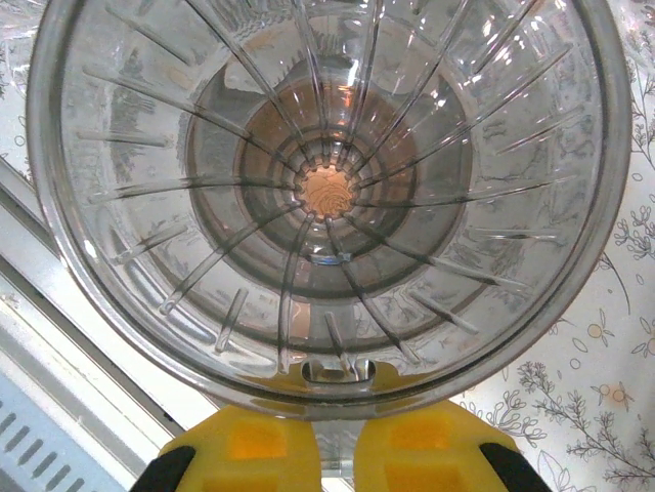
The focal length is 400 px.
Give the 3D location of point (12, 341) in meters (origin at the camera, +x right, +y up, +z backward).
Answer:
(-0.188, -0.057, -0.234)

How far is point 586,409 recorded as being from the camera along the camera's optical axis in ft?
0.768

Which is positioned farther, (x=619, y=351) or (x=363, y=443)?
(x=619, y=351)

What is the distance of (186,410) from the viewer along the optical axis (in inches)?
9.18

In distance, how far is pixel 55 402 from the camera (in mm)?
233

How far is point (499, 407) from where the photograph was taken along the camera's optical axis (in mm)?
234

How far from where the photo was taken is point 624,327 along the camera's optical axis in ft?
0.775

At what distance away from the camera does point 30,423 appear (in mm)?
232

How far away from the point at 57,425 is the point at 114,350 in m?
0.054

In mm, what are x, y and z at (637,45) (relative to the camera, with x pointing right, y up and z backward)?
(189, 123, -244)

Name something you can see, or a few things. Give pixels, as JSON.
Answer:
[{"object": "big clear dripper", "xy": [328, 195]}]

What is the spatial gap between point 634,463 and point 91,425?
320mm

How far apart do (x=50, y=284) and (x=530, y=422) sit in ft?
0.973

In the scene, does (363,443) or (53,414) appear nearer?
(363,443)

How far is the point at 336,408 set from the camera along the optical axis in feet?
0.238

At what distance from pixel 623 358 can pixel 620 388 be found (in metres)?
0.018

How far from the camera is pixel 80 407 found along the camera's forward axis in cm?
23.2
